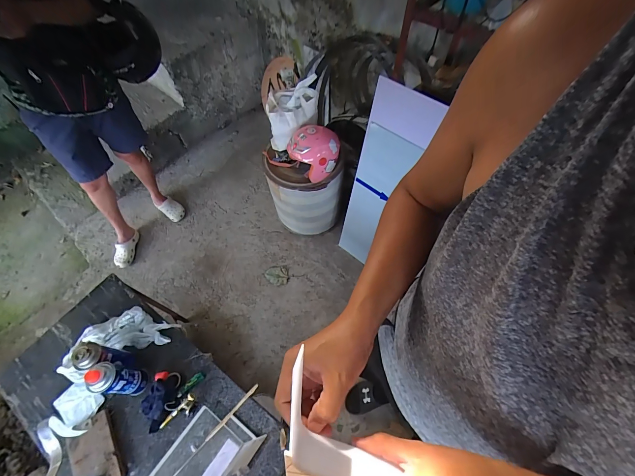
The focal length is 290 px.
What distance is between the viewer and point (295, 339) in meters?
1.432

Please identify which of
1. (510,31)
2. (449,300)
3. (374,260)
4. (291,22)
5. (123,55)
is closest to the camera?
(510,31)

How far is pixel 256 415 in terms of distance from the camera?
777 millimetres

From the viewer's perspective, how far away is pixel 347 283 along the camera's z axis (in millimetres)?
1544

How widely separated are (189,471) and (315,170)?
1.036m

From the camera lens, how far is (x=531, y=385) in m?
0.262

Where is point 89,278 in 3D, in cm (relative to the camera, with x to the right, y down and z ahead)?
(-124.2, 22.1, 159.1)

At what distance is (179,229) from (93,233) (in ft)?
1.680

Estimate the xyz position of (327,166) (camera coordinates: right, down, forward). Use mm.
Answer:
(45, -309, 1261)

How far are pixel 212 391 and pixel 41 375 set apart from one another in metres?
0.497

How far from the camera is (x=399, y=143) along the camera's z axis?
1.138 metres

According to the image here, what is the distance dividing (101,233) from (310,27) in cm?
174.1

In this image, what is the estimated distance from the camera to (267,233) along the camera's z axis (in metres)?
1.711

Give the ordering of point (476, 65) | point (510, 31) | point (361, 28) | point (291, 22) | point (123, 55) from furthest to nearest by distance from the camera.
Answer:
1. point (291, 22)
2. point (361, 28)
3. point (123, 55)
4. point (476, 65)
5. point (510, 31)

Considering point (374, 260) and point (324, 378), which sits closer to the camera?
point (324, 378)

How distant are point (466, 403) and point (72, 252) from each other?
238.3cm

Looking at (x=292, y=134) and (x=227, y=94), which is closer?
(x=292, y=134)

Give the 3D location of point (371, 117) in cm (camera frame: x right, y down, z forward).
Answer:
(20.1, -44.9, 108.6)

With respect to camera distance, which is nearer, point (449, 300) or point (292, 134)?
point (449, 300)

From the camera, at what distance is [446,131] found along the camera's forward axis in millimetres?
323

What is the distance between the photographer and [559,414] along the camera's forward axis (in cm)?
25.2

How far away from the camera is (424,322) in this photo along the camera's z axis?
0.379m

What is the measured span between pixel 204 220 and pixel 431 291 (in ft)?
5.362
